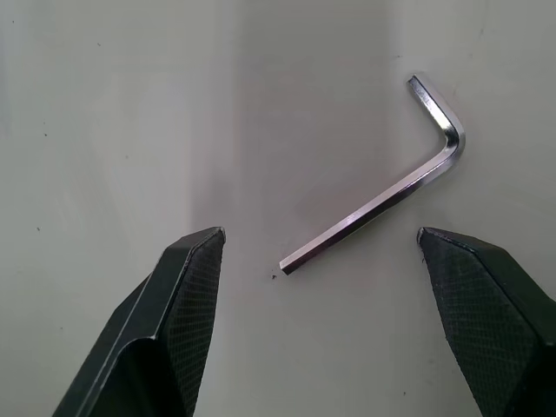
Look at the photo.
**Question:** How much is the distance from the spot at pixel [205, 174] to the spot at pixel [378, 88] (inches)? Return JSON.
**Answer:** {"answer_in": 2.5}

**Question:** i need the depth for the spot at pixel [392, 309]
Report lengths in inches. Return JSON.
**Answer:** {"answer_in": 4.1}

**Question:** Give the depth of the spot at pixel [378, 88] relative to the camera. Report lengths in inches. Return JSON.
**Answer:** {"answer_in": 4.1}

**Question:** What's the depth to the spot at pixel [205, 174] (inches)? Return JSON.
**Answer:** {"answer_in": 4.8}

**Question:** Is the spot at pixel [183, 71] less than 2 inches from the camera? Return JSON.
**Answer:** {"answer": false}

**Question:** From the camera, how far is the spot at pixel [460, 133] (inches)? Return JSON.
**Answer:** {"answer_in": 3.9}

